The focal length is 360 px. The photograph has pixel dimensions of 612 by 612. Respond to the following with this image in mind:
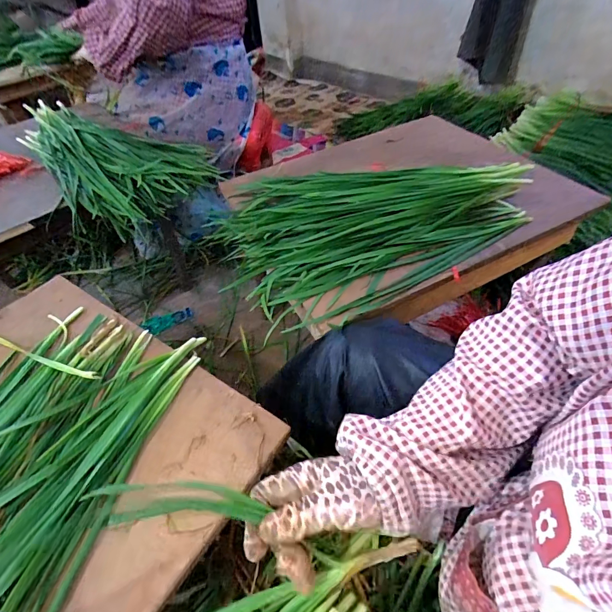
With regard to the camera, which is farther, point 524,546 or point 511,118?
point 511,118

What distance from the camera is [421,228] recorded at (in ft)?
1.924

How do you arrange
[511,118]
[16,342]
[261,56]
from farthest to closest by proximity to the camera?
[261,56], [511,118], [16,342]

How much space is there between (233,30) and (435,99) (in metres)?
0.953

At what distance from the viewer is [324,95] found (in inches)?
80.16

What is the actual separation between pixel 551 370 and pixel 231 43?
1.115 m

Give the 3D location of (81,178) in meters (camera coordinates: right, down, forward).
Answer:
(-0.462, -0.262, 0.749)

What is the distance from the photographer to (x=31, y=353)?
0.538m

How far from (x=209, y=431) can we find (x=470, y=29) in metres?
1.746

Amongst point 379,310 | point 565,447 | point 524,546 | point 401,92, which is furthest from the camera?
point 401,92

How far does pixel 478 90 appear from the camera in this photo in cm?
162.7

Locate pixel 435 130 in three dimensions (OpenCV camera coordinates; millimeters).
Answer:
(327, -443, 917)

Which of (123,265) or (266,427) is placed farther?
(123,265)

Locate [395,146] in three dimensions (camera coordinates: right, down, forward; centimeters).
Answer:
(22.1, -39.2, 89.3)

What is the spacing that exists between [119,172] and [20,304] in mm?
309

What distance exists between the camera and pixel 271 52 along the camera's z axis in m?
2.388

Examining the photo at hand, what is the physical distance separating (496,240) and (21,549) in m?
0.720

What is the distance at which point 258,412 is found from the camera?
1.559ft

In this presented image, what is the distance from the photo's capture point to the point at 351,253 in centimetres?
56.8

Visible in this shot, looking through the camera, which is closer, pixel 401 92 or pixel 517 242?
pixel 517 242

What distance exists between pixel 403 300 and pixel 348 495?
0.322 metres

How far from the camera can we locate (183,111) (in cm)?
102.4

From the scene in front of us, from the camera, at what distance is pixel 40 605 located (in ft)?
1.131
